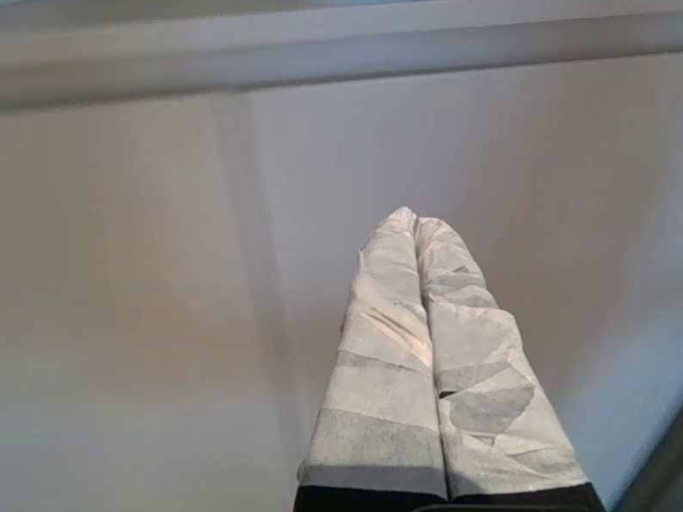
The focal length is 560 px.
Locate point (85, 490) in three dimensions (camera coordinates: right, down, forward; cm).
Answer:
(-38.0, 35.1, 85.0)

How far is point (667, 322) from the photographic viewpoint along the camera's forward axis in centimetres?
78.6

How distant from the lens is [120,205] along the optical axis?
0.515 meters

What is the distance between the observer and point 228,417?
77.4 cm

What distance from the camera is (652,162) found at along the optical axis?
0.573 metres

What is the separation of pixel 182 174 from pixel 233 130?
0.063 m

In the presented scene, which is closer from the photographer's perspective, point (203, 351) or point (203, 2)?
point (203, 2)

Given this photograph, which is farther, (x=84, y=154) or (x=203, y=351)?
(x=203, y=351)

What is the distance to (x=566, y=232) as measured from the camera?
0.617 meters

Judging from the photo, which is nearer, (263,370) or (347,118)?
(347,118)

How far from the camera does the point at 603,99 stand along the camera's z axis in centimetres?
50.9

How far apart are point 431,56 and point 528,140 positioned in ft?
0.435

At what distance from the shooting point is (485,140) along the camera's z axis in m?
0.514

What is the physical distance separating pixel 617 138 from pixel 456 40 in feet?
0.677

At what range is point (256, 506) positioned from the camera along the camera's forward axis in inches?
38.75

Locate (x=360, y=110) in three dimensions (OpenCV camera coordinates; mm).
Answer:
(16, -121, 478)

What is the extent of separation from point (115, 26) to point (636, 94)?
44.6cm
